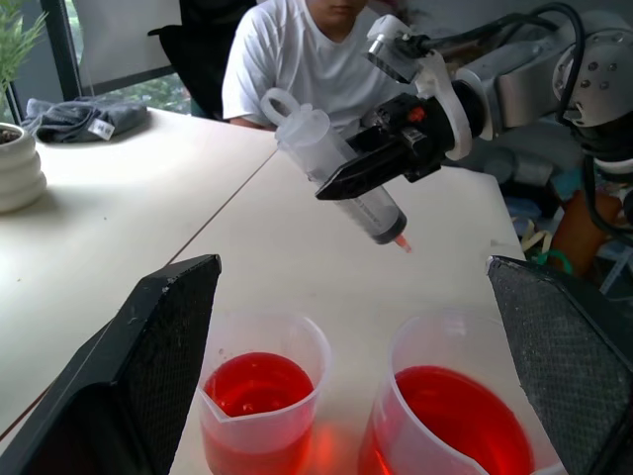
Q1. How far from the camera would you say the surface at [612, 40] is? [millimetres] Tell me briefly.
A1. The depth is 243 mm.

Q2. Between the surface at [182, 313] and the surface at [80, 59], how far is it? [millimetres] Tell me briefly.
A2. My estimate is 1317 mm.

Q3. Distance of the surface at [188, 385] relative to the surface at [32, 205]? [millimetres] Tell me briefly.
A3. Roughly 492 mm.

